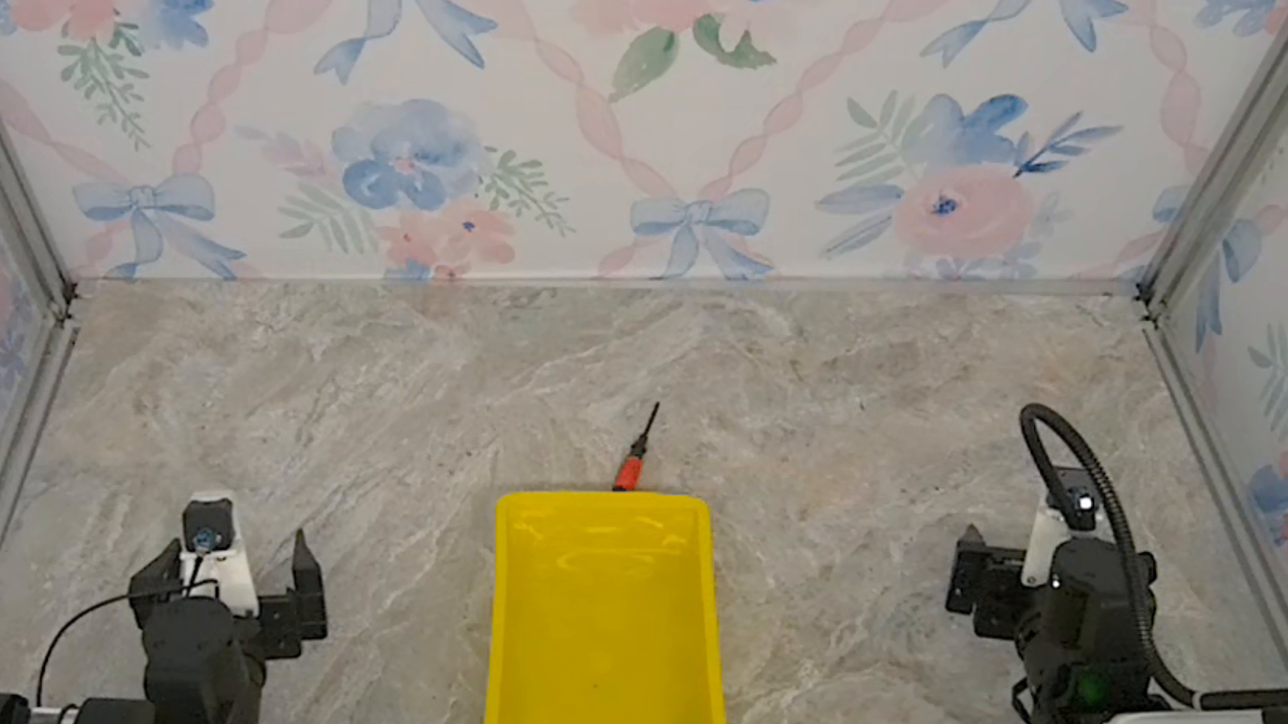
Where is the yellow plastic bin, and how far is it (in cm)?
(605, 665), 95.5 cm
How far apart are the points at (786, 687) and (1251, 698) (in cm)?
37.2
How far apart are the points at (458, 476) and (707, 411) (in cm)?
25.1
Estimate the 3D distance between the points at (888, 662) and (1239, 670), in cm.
29.4
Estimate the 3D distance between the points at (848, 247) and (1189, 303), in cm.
36.4
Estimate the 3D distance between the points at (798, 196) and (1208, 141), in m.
0.390
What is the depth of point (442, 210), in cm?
118.8
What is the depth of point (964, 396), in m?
1.136
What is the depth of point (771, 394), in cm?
114.1
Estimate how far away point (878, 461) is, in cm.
109.0
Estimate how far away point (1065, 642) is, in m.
0.752
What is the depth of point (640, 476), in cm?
107.4
